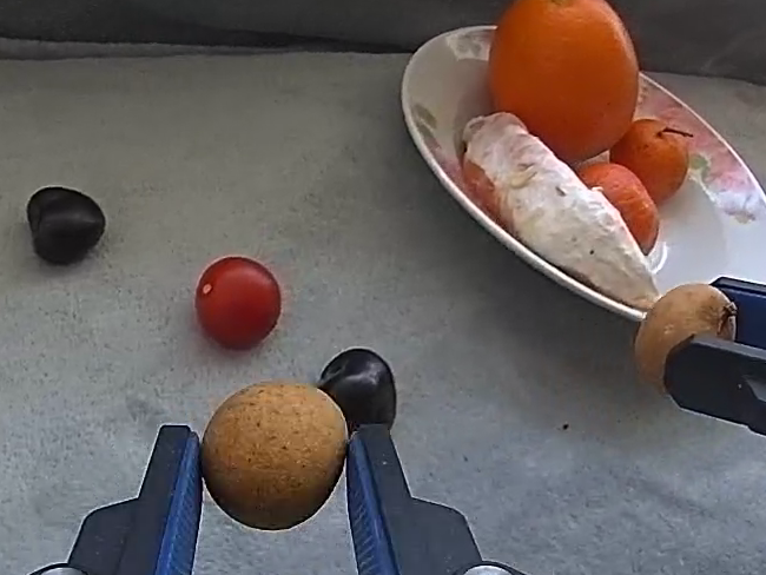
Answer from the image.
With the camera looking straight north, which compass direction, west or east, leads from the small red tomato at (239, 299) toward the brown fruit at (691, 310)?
East

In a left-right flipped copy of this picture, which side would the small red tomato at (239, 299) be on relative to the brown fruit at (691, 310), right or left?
Right

